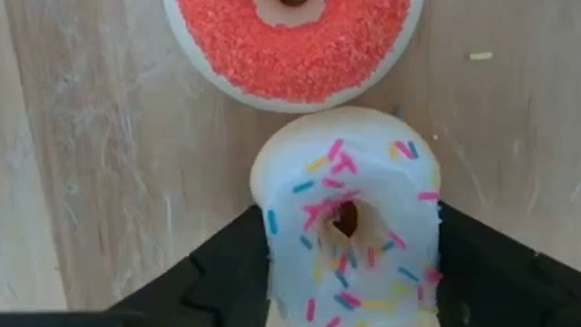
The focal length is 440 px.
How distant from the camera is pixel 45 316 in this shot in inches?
1.49

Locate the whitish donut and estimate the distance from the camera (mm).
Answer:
(349,224), 100 mm

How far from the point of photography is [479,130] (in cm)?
10.1

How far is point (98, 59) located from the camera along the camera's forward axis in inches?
3.83

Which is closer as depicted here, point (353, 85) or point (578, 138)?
point (353, 85)

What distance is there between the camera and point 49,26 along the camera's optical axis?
0.095m

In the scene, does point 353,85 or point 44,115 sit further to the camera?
point 44,115

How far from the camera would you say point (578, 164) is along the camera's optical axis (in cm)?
10.3

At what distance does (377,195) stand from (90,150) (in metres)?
0.067

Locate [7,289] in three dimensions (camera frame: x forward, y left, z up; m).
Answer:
(0.117, 0.073, -0.032)

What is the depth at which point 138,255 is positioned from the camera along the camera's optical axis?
0.112 m

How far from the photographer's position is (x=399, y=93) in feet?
0.323

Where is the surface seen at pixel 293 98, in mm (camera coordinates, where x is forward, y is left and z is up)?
(78, -1, 12)

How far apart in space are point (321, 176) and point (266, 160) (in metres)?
0.014

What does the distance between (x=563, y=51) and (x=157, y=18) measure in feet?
0.296

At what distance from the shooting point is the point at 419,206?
0.088 meters

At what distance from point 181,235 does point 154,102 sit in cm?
3.3
